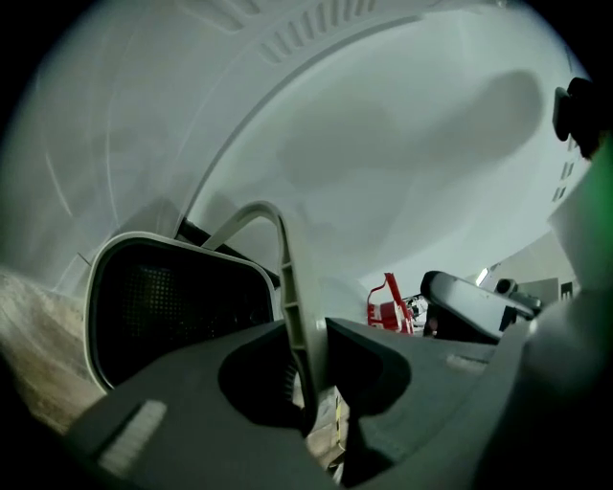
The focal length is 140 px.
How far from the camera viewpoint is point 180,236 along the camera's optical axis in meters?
0.37

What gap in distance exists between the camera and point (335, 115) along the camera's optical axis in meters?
0.17

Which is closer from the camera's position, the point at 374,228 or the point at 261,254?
the point at 374,228

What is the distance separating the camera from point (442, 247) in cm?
38.3

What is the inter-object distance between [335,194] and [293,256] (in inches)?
9.04

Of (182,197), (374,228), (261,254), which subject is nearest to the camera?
(182,197)

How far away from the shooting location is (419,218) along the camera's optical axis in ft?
1.01

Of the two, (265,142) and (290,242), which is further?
(265,142)

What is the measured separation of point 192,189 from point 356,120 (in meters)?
0.33

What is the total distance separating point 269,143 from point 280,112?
53 millimetres

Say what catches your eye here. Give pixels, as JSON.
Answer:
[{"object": "container", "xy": [177, 297]}]

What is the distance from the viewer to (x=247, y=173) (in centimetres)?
24.8

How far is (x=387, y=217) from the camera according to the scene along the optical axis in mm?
315

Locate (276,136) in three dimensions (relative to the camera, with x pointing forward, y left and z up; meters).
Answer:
(0.199, 0.051, 0.178)

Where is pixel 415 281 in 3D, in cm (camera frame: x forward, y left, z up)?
(55.1, -48.3, -16.2)

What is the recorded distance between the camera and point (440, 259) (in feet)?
1.42

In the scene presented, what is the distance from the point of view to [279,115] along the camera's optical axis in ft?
0.57

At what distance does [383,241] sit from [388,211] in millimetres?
103
